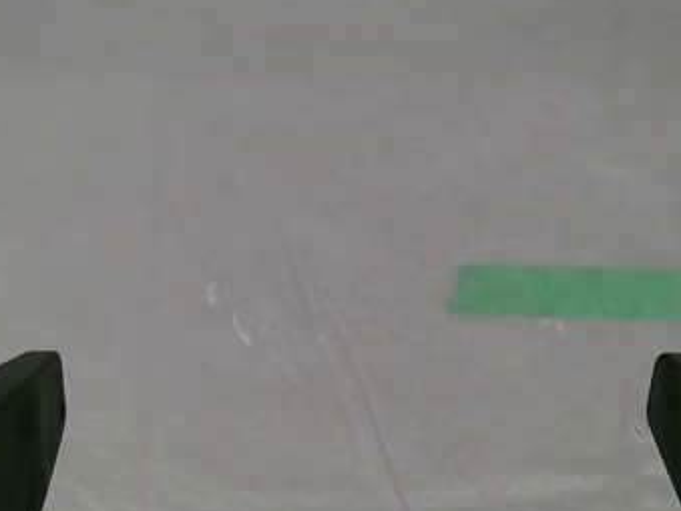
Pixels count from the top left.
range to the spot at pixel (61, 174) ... 29 cm.
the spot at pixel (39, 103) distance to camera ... 29 cm.
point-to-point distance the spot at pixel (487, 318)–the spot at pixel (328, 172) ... 8 cm.
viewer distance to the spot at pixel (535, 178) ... 30 cm.
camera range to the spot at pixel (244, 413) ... 29 cm.
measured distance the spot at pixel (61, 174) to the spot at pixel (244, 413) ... 11 cm.
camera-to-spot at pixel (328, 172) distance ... 30 cm.
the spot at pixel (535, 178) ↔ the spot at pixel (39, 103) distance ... 19 cm.
